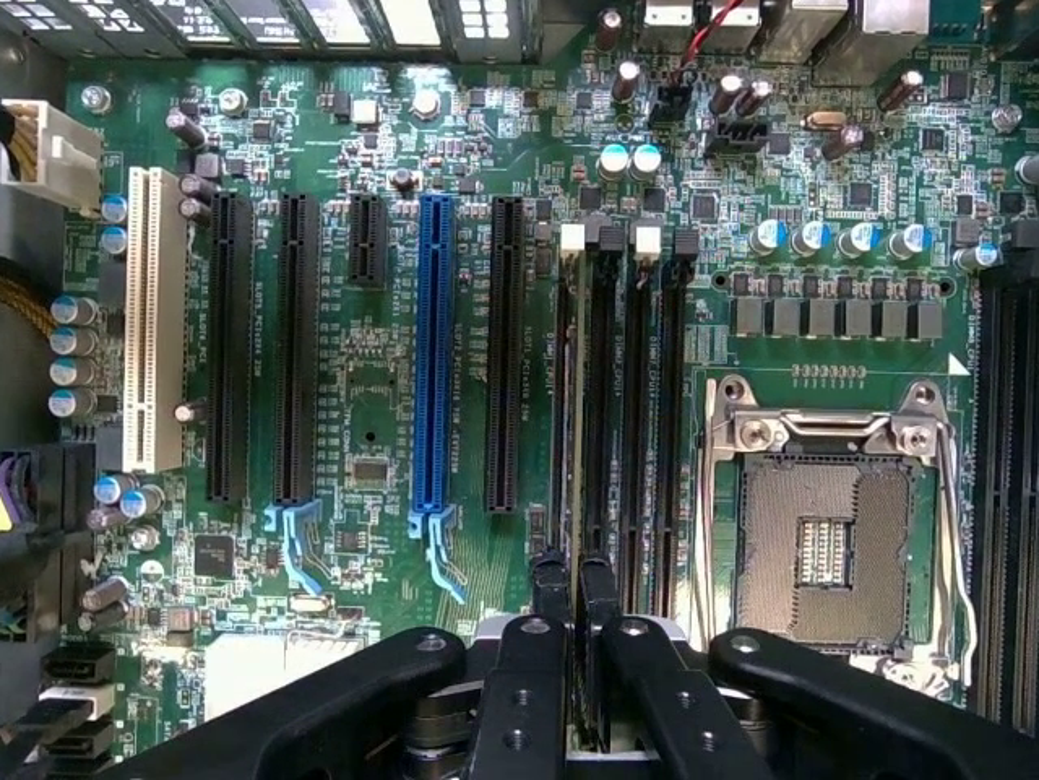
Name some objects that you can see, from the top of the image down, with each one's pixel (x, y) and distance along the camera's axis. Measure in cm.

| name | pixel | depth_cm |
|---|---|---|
| white power connector | [68, 153] | 17.7 |
| green computer motherboard | [726, 353] | 19.0 |

